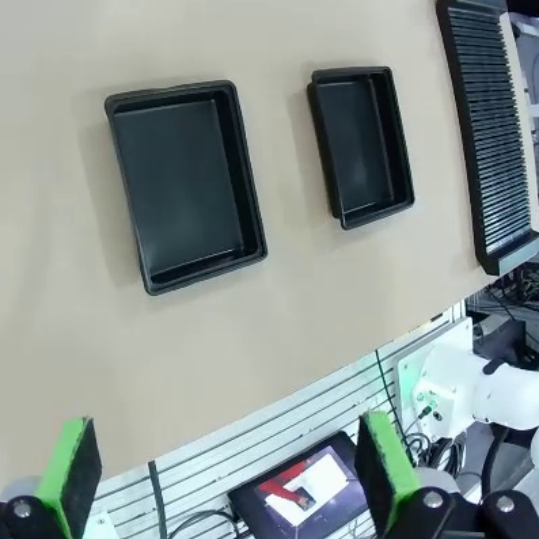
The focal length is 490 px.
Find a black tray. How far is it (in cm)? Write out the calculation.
Position in the image: (179, 136)
Edges: (168, 89), (209, 276)
Apparent size = √((209 − 168)² + (276 − 89)²) = 191 px
Physical size ≈ 18.8 cm
Distance from the camera = focal length × physical size / apparent size = 490 × 18.8 / 191 = 48.2 cm
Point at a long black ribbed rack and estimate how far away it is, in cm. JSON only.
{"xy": [505, 240], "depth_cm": 76.2}
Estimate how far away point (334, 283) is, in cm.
60.6
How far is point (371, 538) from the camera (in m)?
0.931
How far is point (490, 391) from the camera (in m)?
0.783
